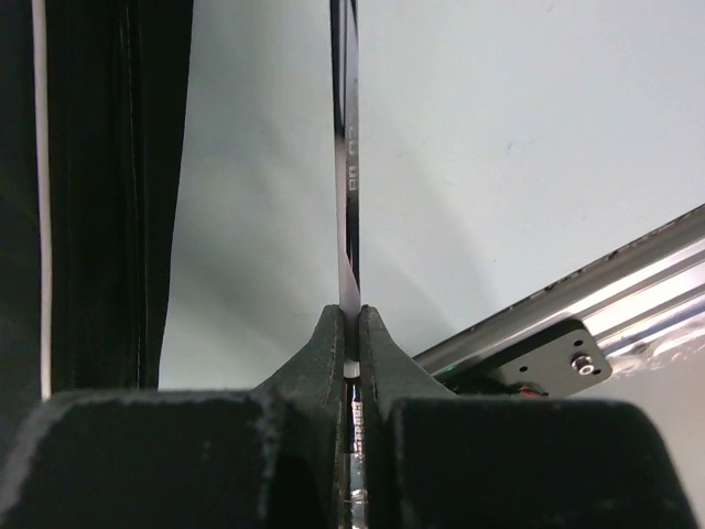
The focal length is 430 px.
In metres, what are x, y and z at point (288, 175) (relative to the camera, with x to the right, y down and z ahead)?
(-0.034, -0.045, 0.213)

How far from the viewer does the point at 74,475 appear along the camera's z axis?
0.030 meters

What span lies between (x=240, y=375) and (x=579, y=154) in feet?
0.826

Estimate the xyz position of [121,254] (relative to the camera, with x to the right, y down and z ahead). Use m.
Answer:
(-0.115, -0.007, 0.209)

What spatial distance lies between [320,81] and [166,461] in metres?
0.183

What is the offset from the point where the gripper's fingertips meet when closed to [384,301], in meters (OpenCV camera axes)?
(0.018, 0.004, 0.119)

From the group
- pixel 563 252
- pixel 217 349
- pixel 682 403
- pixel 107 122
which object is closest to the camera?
pixel 107 122

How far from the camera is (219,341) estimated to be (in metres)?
0.281

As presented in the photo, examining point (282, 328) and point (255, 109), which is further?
point (282, 328)

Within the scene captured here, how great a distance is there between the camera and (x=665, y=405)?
1.161 ft

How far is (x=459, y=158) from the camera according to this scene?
0.213 meters

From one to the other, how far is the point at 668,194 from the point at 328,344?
227 mm

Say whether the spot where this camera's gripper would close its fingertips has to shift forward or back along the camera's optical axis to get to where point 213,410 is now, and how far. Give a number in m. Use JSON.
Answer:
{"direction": "back", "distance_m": 0.116}

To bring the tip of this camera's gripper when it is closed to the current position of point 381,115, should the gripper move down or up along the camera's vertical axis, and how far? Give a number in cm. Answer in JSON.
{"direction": "up", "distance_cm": 8.7}

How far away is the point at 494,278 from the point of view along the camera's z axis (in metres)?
0.264

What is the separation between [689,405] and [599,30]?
32.7cm

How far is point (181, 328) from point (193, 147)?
12.4 cm

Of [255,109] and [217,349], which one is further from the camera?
[217,349]

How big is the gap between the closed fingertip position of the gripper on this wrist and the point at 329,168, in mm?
92

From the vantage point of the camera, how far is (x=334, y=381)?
3.30 inches

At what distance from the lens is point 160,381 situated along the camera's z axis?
0.994ft

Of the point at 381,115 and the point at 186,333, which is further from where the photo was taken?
the point at 186,333

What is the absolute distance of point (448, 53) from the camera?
183mm

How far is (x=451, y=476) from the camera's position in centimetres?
3.0

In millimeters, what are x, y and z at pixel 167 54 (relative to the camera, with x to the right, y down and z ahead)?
(-77, -87, 174)

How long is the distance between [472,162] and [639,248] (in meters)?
0.134

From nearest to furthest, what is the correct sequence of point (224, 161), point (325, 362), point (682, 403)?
point (325, 362) < point (224, 161) < point (682, 403)
